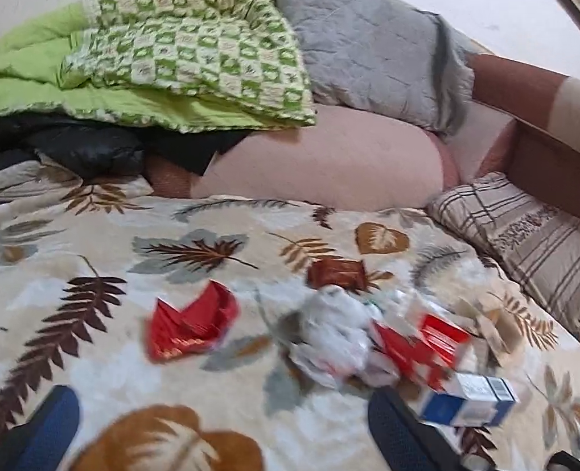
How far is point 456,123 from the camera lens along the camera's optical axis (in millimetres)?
941

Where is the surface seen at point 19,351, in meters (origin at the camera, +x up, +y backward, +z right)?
(-0.088, -0.207, -0.215)

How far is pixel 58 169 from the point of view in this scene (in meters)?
0.45

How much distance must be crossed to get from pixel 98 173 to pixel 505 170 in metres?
1.05

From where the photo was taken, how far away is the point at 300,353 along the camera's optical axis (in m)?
0.29

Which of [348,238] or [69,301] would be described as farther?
[348,238]

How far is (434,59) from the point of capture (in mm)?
863

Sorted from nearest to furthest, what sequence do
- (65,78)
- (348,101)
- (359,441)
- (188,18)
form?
(359,441)
(65,78)
(188,18)
(348,101)

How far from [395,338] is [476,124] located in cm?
89.1

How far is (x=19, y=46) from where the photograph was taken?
492 mm

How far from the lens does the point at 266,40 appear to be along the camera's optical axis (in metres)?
0.64

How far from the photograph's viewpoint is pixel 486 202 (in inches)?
30.52

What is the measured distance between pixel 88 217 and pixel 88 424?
0.34 m

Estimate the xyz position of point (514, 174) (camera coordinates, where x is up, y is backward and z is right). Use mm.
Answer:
(206, -886, 679)

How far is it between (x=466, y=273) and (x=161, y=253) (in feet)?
1.65

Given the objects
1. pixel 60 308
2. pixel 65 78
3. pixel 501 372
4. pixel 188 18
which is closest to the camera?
pixel 60 308

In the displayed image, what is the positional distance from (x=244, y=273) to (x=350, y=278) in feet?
0.42

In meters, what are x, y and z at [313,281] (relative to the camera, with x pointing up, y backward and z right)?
(-0.056, -0.426, 0.030)

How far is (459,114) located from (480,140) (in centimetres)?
9.6

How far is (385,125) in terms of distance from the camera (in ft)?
2.73

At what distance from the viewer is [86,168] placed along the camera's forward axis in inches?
18.57

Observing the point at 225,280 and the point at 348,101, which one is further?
the point at 348,101

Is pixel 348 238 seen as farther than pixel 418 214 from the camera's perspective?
No
